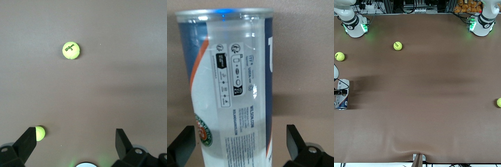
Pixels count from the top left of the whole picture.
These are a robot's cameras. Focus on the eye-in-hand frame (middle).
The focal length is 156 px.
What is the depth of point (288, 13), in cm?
15.1
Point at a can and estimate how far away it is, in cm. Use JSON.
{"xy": [232, 95], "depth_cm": 10.8}
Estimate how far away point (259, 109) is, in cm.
11.9
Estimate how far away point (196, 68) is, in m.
0.106
